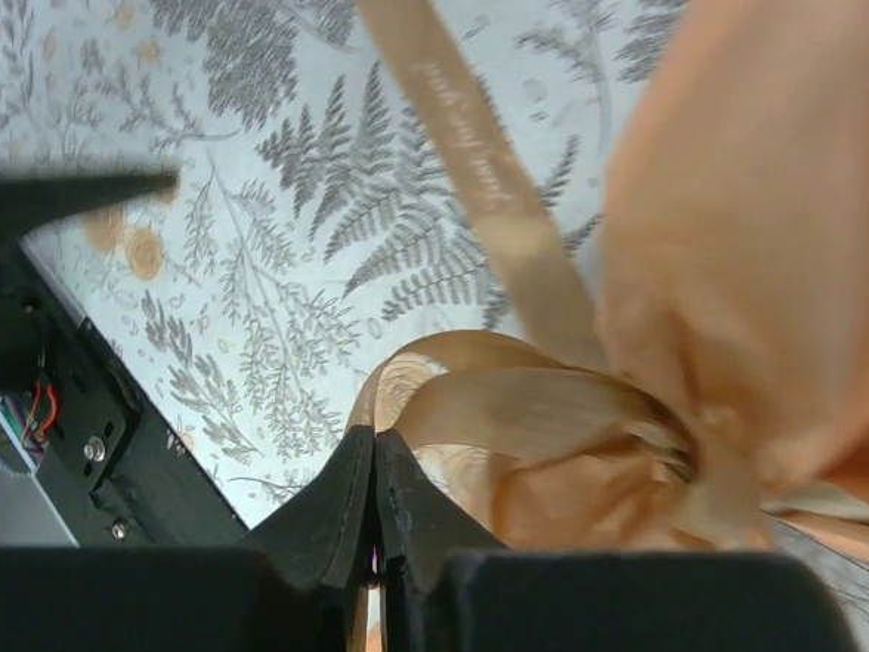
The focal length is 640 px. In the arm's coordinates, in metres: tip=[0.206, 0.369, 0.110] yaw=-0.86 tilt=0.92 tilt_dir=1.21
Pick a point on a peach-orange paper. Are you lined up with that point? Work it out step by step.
Peach-orange paper: at (779, 388)
Spot straight below the gripper: (474, 405)
Gap right in the picture ≈ 0.079 m
Gap up in the picture ≈ 0.012 m
Picture right, in the arm's axes = (cos(yaw), sin(yaw)) = (cos(-0.86), sin(-0.86)) = (0.652, -0.758)
Picture up, in the arm's axes = (-sin(yaw), cos(yaw)) = (0.758, 0.652)
Move = gap right * picture right + gap up * picture up = 0.079 * (0.652, -0.758) + 0.012 * (0.758, 0.652) = (0.061, -0.052) m
Goal = tip + move = (0.206, 0.369) + (0.061, -0.052) = (0.267, 0.317) m
Distance to move = sqrt(0.061^2 + (-0.052)^2) = 0.080 m
Lined up (within 0.02 m)? 0.080 >= 0.02, so no
